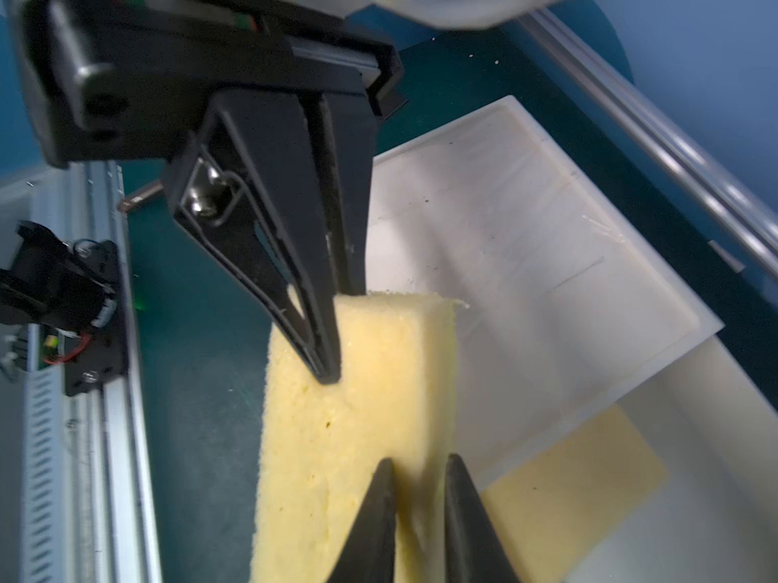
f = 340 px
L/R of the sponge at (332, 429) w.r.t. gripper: left
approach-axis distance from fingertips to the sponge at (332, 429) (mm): 30
